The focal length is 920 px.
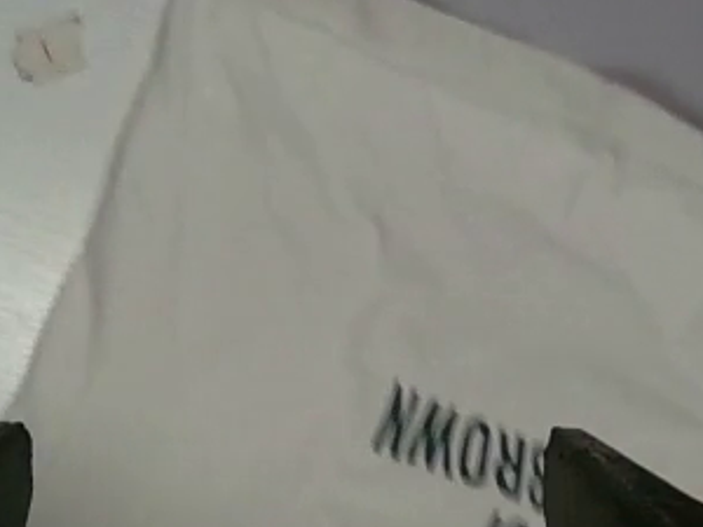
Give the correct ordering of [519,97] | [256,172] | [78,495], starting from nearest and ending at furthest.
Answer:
1. [78,495]
2. [256,172]
3. [519,97]

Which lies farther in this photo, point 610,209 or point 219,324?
point 610,209

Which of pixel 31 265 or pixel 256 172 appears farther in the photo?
pixel 256 172

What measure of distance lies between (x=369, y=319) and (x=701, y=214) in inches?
7.58

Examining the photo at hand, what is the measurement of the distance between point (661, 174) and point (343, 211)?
173 mm

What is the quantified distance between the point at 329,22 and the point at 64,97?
0.118 metres

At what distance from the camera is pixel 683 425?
44.4 cm

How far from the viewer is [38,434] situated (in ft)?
1.075

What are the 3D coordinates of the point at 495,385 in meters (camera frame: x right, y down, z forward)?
(0.063, 0.054, 0.406)

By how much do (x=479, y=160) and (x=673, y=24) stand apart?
0.316ft

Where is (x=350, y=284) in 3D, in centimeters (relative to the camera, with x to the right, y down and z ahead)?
(-0.1, 0.9, 38.6)

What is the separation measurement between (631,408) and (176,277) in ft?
0.730

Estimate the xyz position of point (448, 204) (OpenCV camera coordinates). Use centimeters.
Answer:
(4.2, -2.5, 41.1)

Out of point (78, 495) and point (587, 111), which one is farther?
point (587, 111)

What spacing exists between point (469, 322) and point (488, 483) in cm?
7.1

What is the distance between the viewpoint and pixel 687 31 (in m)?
0.397

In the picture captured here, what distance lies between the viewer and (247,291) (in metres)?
0.367

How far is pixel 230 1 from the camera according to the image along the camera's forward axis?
0.385 metres

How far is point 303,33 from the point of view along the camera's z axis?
1.296ft

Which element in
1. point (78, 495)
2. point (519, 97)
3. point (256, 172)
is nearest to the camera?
point (78, 495)

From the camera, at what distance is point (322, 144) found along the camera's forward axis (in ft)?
1.281

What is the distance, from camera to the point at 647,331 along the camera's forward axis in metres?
0.444

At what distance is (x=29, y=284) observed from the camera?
0.334 metres
